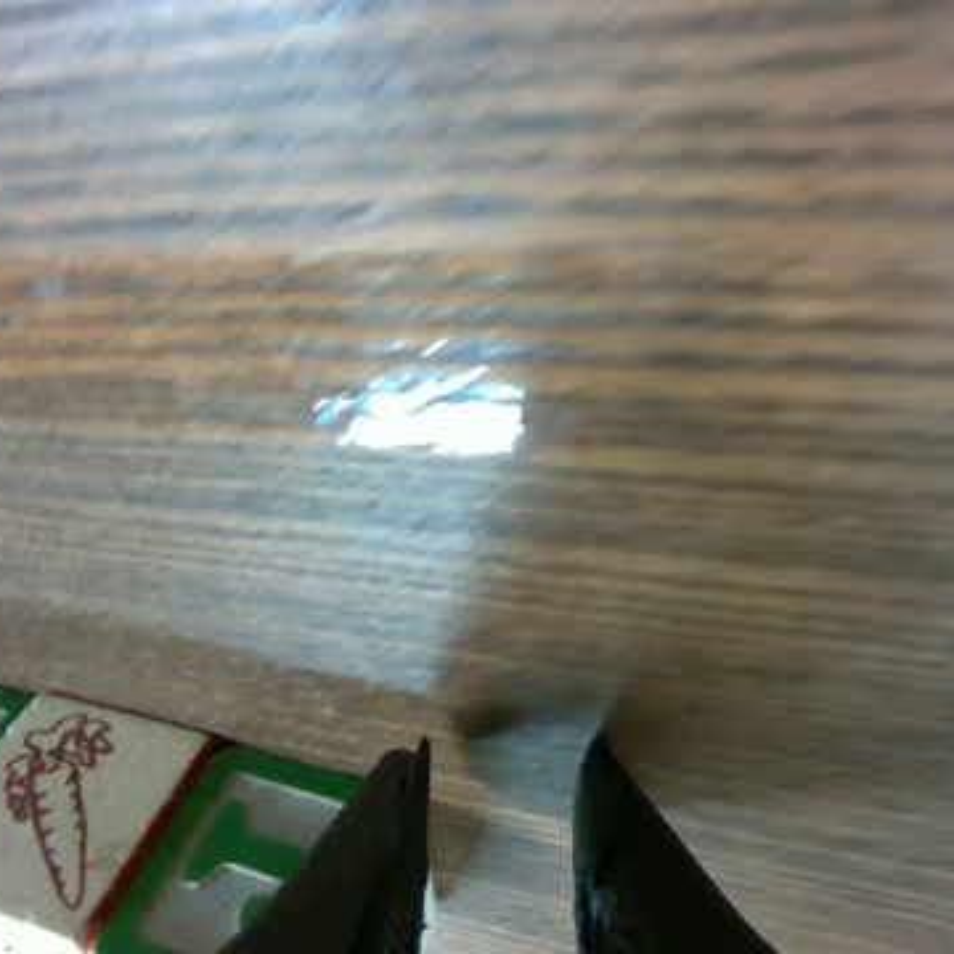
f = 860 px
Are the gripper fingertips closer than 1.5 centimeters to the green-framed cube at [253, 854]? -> no
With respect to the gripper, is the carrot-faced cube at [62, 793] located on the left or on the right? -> left
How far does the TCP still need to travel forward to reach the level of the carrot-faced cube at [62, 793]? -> 1.1 centimeters
